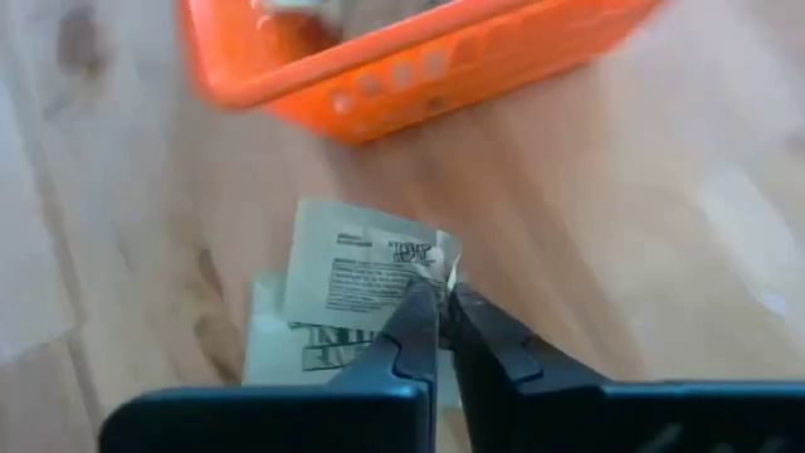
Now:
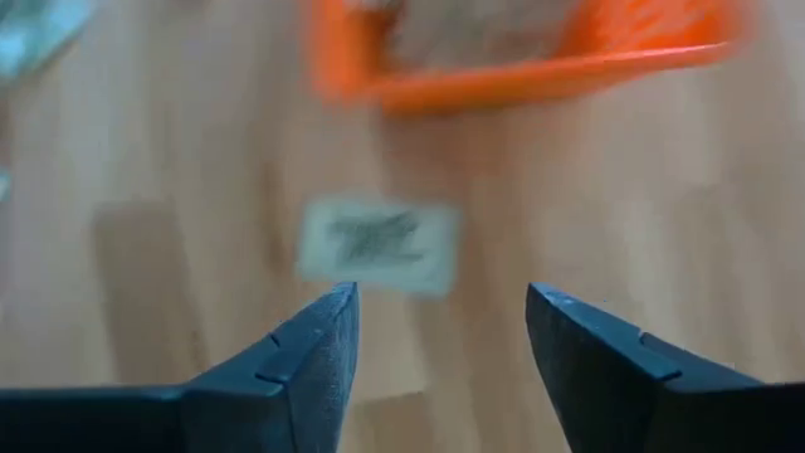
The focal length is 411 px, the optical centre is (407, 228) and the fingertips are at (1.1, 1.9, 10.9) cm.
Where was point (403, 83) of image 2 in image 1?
[300, 61]
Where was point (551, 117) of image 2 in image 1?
[559, 98]
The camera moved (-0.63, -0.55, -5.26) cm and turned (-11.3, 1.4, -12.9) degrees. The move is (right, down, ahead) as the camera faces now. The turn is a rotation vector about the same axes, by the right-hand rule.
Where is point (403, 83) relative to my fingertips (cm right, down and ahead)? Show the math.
In image 1: (300, 61)
Lens distortion: small
With the camera's turn undone = (300, 61) rotated by (11.3, -1.4, 12.9) degrees = (331, -68)
Parallax in y = -68 − 83 = -151 px
Pixels from centre = -68 − 228 = -296 px
Depth = (focal length × move down − pixels from centre × move ahead) ÷ parallax = (411 × (-0.55) − (-296) × (-5.26)) ÷ (-151) = (-226.05 − 1556.96) ÷ (-151) = -1783.01 ÷ (-151) = 11.8 cm
Right of the camera = (x − centre x) × depth ÷ focal length = (403 − 407) × 11.8 ÷ 411 = -0.1 cm
Down from the camera = (y − centre y) × depth ÷ focal length = (83 − 228) × 11.8 ÷ 411 = -4.2 cm
From the fingertips = (right, down, depth) − fingertips = (-0.1, -4.2, 11.8) − (1.1, 1.9, 10.9) = (-1.2, -6.1, 0.9) cm
Between the fingers? no
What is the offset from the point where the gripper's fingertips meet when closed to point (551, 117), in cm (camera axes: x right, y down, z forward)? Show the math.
In image 1: (559, 98)
Lens distortion: small
With the camera's turn undone = (559, 98) rotated by (11.3, -1.4, 12.9) degrees = (595, 45)
Parallax in y = 45 − 117 = -72 px
Pixels from centre = 45 − 228 = -183 px
Depth = (focal length × move down − pixels from centre × move ahead) ÷ parallax = (411 × (-0.55) − (-183) × (-5.26)) ÷ (-72) = (-226.05 − 962.58) ÷ (-72) = -1188.63 ÷ (-72) = 16.5 cm
Right of the camera = (x − centre x) × depth ÷ focal length = (551 − 407) × 16.5 ÷ 411 = 5.8 cm
Down from the camera = (y − centre y) × depth ÷ focal length = (117 − 228) × 16.5 ÷ 411 = -4.5 cm
From the fingertips = (right, down, depth) − fingertips = (5.8, -4.5, 16.5) − (1.1, 1.9, 10.9) = (4.7, -6.4, 5.6) cm
Between the fingers? no
